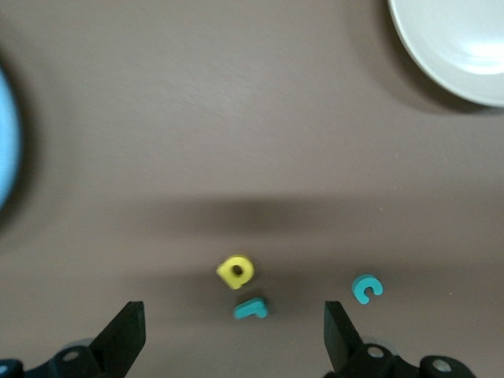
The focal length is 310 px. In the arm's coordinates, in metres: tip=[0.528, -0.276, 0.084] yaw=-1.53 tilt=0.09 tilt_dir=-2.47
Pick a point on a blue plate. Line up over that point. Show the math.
Blue plate: at (9, 118)
Where the gripper would land: (235, 248)
Gap right in the image ≈ -0.152 m
Gap up in the image ≈ 0.107 m
Image right, in the arm's axes = (cos(yaw), sin(yaw)) = (cos(-1.53), sin(-1.53)) = (0.041, -0.999)
Image up, in the arm's axes = (-sin(yaw), cos(yaw)) = (0.999, 0.041)
Move = gap right * image right + gap up * image up = -0.152 * (0.041, -0.999) + 0.107 * (0.999, 0.041) = (0.101, 0.156) m
New position = tip + move = (0.528, -0.276) + (0.101, 0.156) = (0.629, -0.120) m
Distance to move = sqrt(0.101^2 + 0.156^2) = 0.186 m
Lined up to begin with (within 0.02 m)? 0.186 >= 0.02, so no
